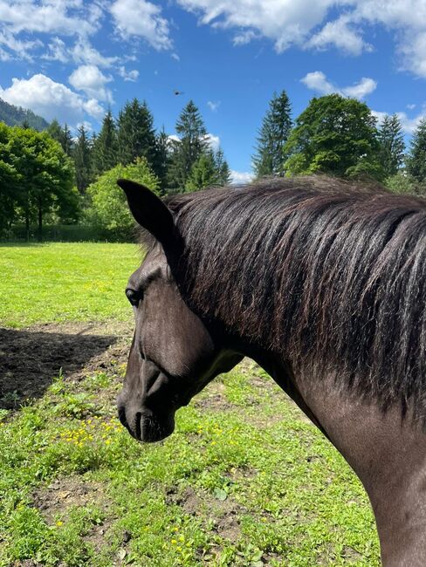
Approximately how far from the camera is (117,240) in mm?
41781

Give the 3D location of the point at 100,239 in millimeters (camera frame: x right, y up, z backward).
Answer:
(-12398, 4872, -41938)

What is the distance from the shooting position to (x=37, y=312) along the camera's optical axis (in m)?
8.78

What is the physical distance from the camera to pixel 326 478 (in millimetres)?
3561

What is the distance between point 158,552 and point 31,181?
42.3 m

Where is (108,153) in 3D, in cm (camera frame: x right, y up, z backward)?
(-1644, 2042, -5978)

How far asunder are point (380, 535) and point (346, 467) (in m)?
3.04

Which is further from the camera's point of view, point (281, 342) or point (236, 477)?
point (236, 477)

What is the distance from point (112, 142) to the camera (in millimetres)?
61062

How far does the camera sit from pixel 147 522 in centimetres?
285

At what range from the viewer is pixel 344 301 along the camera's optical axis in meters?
1.05

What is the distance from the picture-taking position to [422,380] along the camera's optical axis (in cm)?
94

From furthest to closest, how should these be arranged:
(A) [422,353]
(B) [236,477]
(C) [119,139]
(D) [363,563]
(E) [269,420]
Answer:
(C) [119,139] → (E) [269,420] → (B) [236,477] → (D) [363,563] → (A) [422,353]

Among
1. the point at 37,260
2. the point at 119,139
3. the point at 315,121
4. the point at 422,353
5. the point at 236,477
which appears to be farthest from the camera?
the point at 119,139

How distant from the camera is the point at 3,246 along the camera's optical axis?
94.5ft

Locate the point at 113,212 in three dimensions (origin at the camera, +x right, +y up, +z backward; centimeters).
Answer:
(-1086, 773, -4122)

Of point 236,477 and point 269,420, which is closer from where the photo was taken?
point 236,477

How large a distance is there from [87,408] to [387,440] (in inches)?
161

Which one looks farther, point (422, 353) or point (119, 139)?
point (119, 139)

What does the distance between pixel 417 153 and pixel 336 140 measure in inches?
572

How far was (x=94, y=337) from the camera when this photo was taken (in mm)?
7062

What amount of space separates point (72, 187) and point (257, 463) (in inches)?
1756

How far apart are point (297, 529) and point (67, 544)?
1.65 metres
